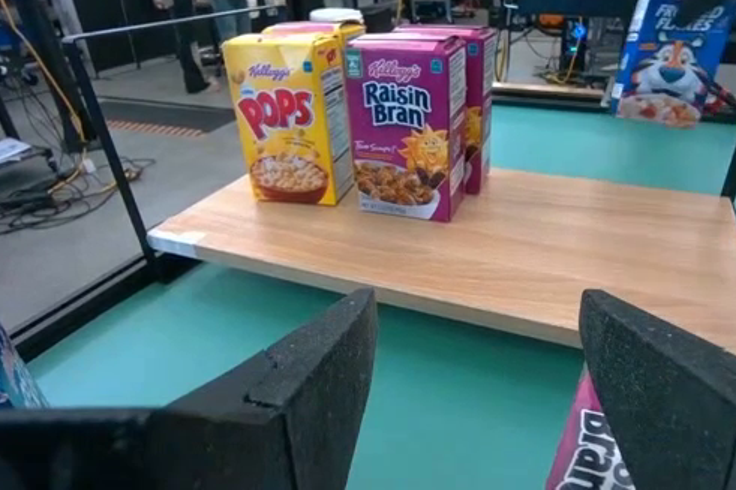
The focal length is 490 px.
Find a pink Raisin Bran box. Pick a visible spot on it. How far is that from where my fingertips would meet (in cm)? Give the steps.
Where the fingertips would meet: pixel (480, 310), depth ≈ 11.0 cm
Pink Raisin Bran box: pixel (403, 68), depth ≈ 30.5 cm
Forward = object depth - fingertip depth = 30.5 - 11.0 = 19.5 cm
Right of the fingertips ≈ -3.0 cm
Down from the fingertips ≈ -11.8 cm
Distance = √(forward² + right² + down²) = √(19.5² + (-3.0)² + (-11.8)²) = 23.0 cm
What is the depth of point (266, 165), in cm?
37.6
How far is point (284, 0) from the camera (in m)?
3.570
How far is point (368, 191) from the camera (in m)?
0.364
